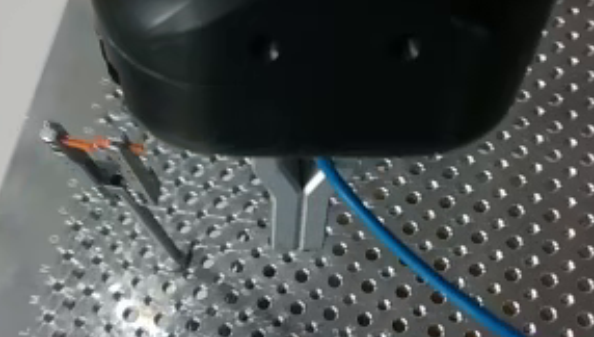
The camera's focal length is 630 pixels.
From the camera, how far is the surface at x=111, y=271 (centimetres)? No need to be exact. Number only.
39
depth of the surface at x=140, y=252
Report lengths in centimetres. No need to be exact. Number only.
39
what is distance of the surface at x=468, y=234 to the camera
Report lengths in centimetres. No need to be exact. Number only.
39
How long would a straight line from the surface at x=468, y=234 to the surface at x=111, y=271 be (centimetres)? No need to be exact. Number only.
22
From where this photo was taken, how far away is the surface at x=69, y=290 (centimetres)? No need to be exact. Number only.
38
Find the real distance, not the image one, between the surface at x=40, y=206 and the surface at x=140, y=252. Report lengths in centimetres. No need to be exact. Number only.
8
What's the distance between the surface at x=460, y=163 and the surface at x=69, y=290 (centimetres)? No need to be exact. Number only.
26
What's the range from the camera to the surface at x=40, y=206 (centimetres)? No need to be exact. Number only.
41
